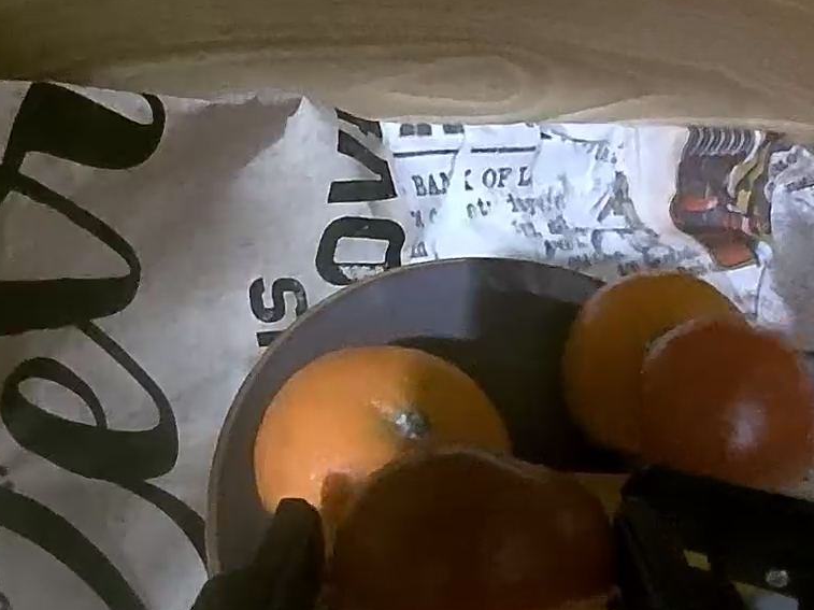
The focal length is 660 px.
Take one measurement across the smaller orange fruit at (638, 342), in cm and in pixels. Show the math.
True size ~ 5.8 cm
Edges: (575, 420), (693, 276)
Size in the image = sqrt((693 - 575)**2 + (420 - 276)**2) = 186 px
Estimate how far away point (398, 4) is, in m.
0.221
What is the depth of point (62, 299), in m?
0.155
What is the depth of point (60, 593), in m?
0.141
